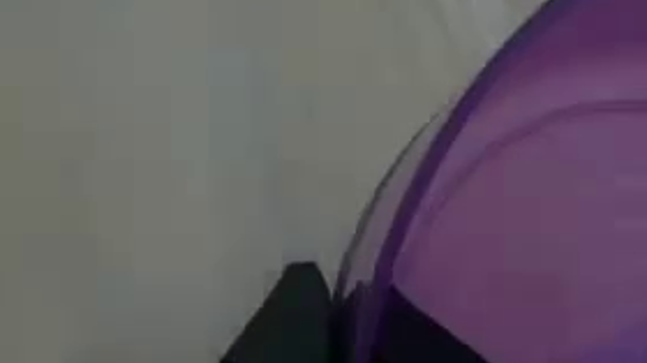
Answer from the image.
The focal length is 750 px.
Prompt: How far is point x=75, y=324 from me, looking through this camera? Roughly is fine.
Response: Estimated at 175 mm.

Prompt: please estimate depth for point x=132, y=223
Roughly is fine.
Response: The depth is 180 mm.

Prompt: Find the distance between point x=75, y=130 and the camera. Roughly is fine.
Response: Roughly 183 mm from the viewpoint.

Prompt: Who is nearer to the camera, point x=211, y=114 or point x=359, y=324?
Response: Point x=359, y=324 is nearer the lens.

